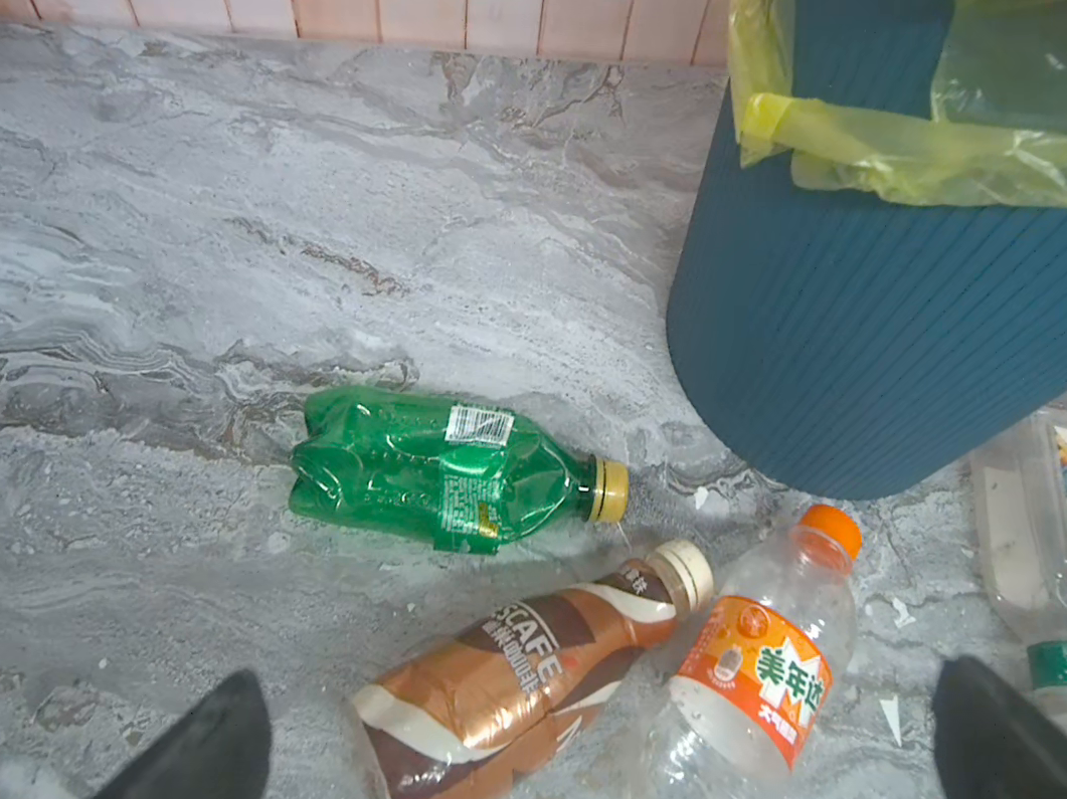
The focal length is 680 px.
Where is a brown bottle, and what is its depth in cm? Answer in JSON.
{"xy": [470, 718], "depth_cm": 24.5}
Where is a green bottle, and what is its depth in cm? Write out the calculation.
Position in the image: (442, 470)
Endpoints: (304, 442), (623, 513)
Apparent size = sqrt((623 - 304)^2 + (513 - 442)^2) = 327 px
True size: about 15.3 cm
Depth = focal length * true size / apparent size = 680 * 15.3 / 327 = 31.8 cm
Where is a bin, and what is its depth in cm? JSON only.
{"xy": [885, 312], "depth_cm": 26.4}
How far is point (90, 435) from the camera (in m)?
0.337
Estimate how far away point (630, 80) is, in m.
0.578
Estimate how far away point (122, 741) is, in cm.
27.3
